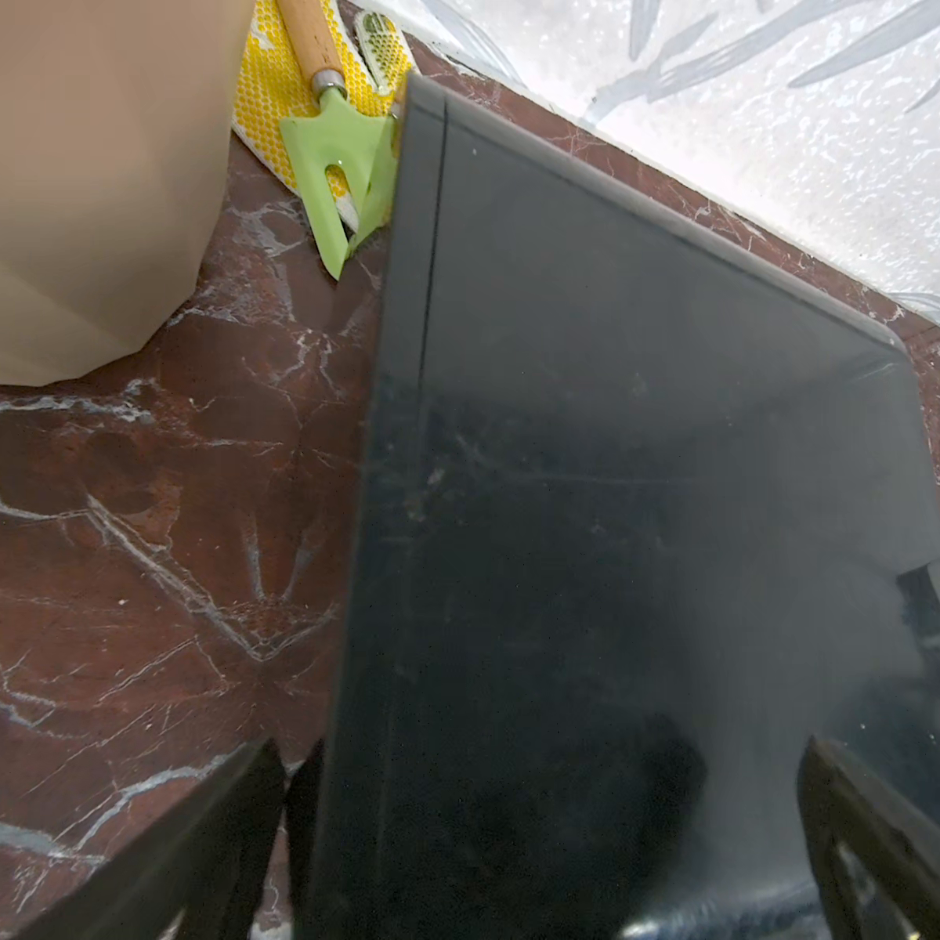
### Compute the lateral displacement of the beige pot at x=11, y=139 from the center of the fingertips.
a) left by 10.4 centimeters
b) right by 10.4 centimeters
a)

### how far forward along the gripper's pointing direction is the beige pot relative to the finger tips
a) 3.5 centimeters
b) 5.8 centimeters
b)

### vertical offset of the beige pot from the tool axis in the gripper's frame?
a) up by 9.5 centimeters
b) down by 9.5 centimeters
a)

